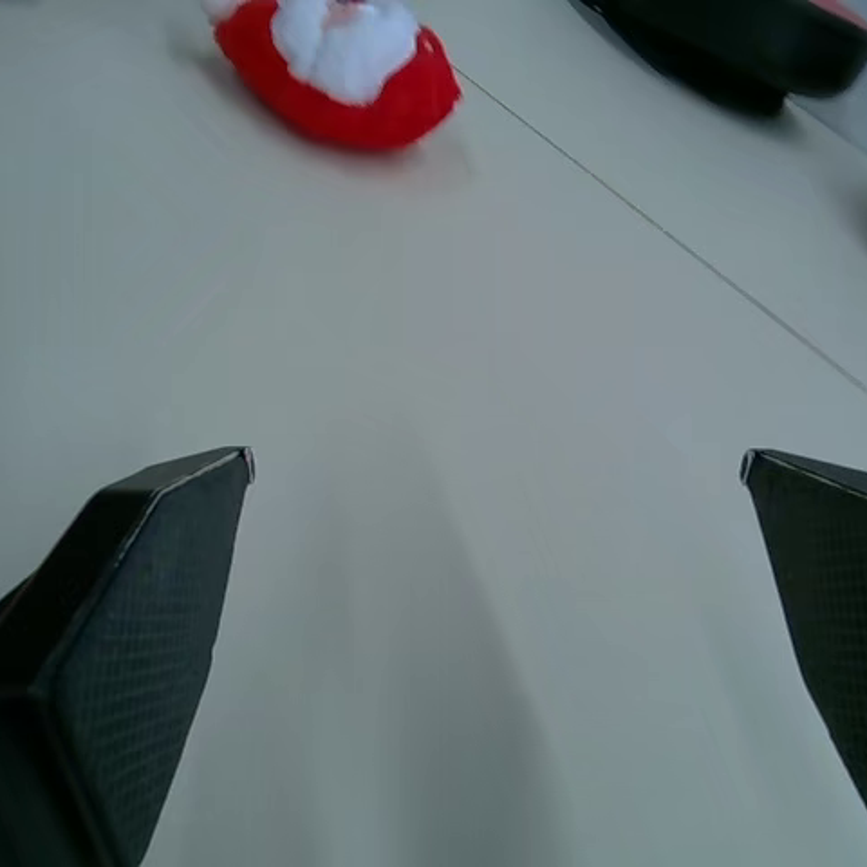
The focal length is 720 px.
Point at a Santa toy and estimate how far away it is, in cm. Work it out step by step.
Pixel: (349, 71)
Edges: (241, 75), (454, 75)
Apparent size = 454 - 241 = 213 px
Real size ≈ 6.9 cm
Distance from the camera = focal length * real size / apparent size = 720 * 6.9 / 213 = 23.3 cm
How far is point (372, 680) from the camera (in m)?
0.13
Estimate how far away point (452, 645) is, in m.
0.14
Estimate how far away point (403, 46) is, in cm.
22.3
